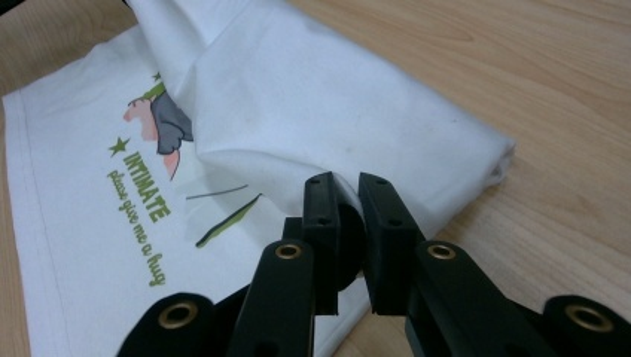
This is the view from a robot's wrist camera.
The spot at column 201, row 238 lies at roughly 0.173 metres from the camera.
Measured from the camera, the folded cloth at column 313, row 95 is 0.164 metres away.
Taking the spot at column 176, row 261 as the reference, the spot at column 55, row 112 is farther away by 0.102 metres.
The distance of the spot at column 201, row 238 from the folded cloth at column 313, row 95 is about 0.096 metres.
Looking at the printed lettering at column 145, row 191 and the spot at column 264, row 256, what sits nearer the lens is the spot at column 264, row 256.
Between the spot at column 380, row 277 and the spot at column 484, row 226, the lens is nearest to the spot at column 380, row 277.
